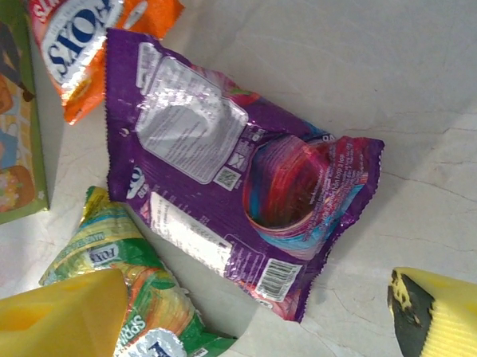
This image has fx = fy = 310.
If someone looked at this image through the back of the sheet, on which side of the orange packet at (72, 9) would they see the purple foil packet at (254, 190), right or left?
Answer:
Left
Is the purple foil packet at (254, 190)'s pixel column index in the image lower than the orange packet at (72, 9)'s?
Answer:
No
